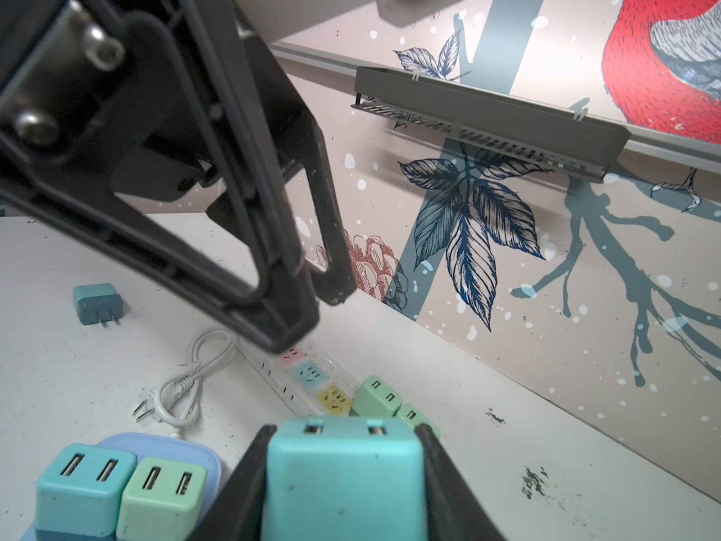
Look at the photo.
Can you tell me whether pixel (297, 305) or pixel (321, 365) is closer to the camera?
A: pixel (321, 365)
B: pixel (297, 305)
B
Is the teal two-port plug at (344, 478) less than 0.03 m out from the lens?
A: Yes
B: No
B
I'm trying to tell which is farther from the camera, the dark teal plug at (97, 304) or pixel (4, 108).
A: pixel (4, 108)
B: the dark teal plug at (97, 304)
B
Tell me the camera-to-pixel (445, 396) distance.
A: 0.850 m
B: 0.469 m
B
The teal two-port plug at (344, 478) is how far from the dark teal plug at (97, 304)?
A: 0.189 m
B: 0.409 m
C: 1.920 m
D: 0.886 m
B
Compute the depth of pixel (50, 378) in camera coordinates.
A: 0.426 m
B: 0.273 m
B
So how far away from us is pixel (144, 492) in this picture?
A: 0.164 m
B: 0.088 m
A
